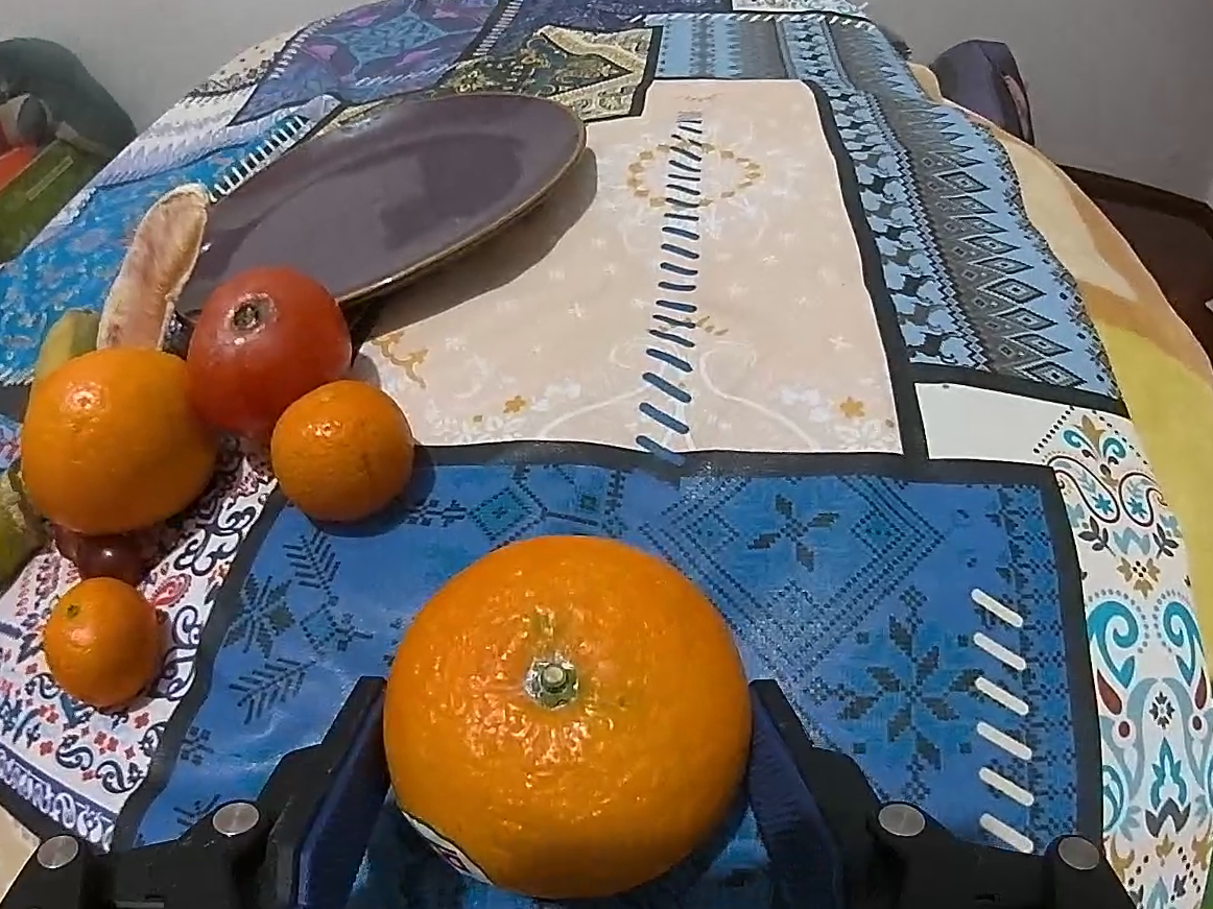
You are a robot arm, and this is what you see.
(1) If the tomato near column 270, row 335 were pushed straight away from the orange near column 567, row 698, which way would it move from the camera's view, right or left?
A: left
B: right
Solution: A: left
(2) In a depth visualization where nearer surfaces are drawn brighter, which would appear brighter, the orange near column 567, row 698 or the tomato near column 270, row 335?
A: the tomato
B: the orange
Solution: B: the orange
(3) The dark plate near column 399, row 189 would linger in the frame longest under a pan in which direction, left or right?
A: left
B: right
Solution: A: left
